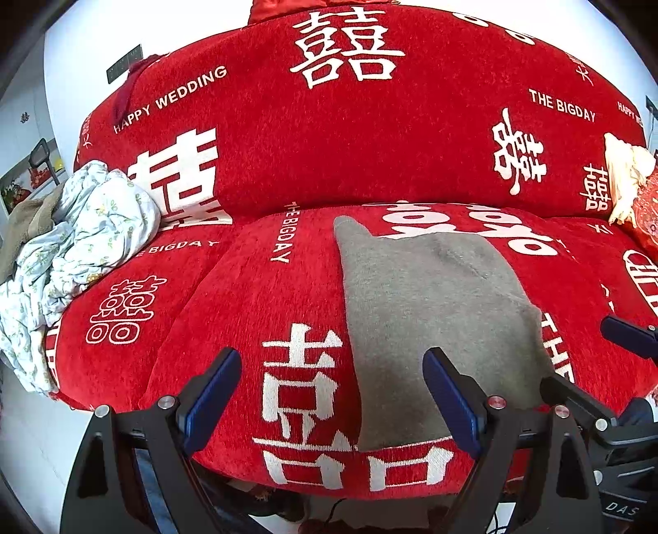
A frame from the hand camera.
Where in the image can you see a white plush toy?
no white plush toy in view
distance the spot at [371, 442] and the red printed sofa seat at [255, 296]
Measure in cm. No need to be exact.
25
